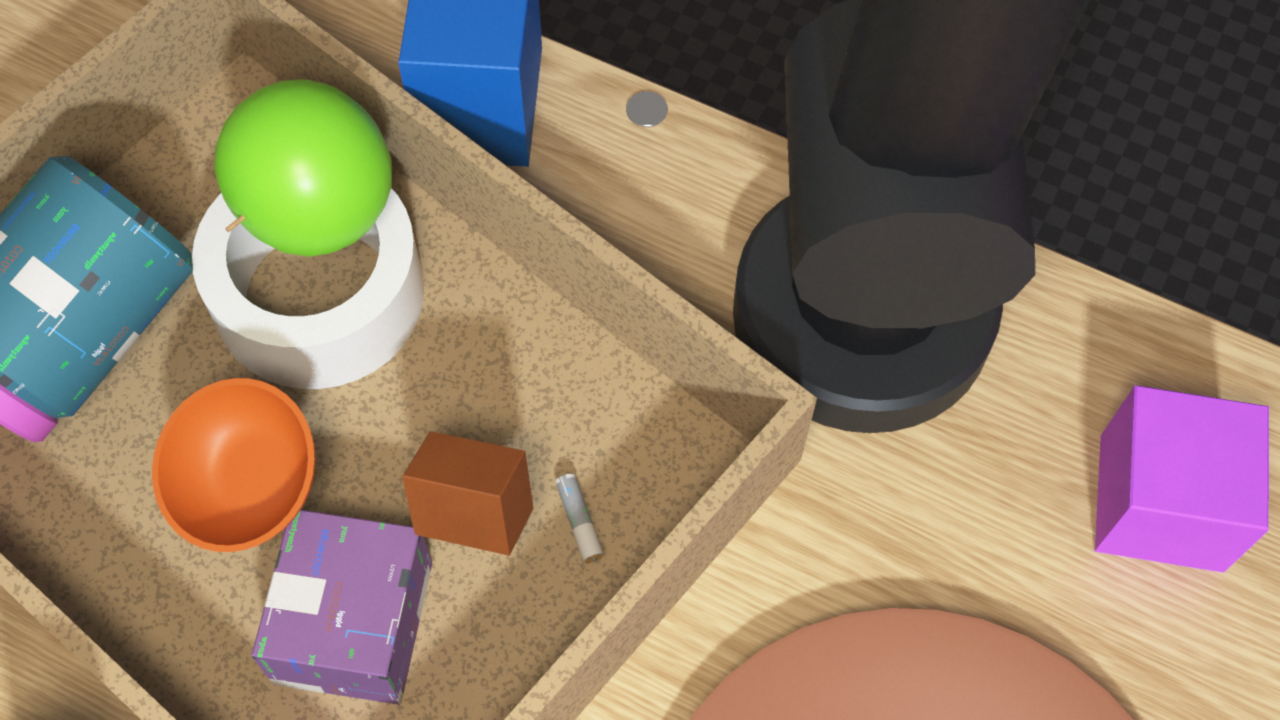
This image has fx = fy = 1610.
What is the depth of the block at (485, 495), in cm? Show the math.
Physical size ≈ 6.1 cm
Edge pixels: (402, 477), (532, 506)
Apparent size = sqrt((532 - 402)^2 + (506 - 477)^2) = 133 px
Depth = focal length * physical size / apparent size = 1610 * 6.1 / 133 = 73.8 cm
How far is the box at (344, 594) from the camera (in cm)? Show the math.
Physical size ≈ 8.1 cm
Edge pixels: (323, 692), (361, 519)
Apparent size = sqrt((361 - 323)^2 + (692 - 519)^2) = 177 px
Depth = focal length * physical size / apparent size = 1610 * 8.1 / 177 = 73.7 cm
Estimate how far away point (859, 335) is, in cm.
77.4
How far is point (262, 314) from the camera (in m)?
0.780
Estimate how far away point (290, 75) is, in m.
0.881
